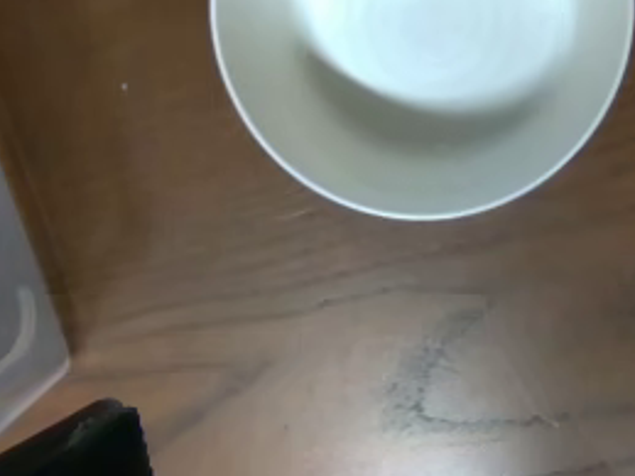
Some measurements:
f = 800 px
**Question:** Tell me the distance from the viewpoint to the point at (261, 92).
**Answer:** 244 mm

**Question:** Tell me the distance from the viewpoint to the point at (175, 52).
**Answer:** 286 mm

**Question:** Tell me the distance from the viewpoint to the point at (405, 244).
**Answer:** 282 mm

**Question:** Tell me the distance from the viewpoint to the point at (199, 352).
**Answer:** 309 mm

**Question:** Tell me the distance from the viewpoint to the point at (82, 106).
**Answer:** 299 mm

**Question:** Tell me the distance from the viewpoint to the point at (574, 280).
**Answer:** 271 mm

